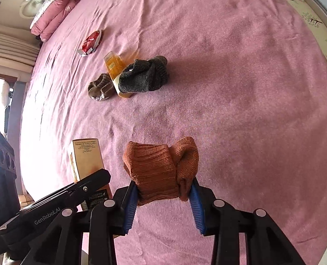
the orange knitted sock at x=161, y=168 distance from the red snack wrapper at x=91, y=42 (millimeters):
418
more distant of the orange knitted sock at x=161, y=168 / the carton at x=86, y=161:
carton
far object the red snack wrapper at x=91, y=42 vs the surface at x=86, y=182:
red snack wrapper at x=91, y=42
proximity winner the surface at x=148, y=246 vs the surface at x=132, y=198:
surface at x=132, y=198
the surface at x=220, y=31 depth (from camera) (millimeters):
187
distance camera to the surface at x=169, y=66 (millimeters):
224
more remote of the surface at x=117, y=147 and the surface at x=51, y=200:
surface at x=117, y=147
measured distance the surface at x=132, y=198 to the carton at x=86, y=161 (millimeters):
94
